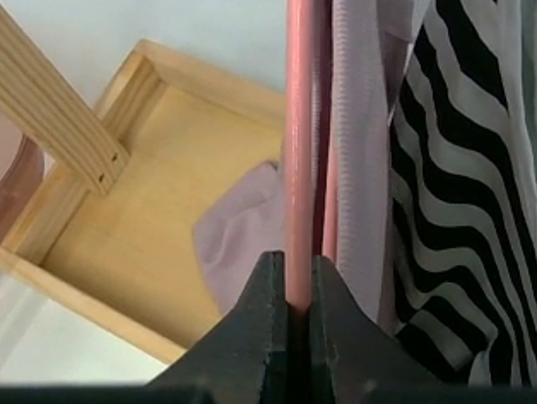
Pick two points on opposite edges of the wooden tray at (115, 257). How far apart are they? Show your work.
True span ~ 23.4 cm
Opposite edges: (89, 317), (227, 75)
Span in the image = sqrt((227 - 89)**2 + (317 - 75)**2) = 279 px
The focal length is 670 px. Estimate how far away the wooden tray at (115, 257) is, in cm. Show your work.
Distance = focal length * true span / span in the image = 670 * 23.4 / 279 = 56.2 cm
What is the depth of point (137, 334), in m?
0.511
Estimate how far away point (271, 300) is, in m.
0.111
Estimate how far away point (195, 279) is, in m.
0.570
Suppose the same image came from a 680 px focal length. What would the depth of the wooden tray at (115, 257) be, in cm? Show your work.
Distance = focal length * true span / span in the image = 680 * 23.4 / 279 = 57.0 cm
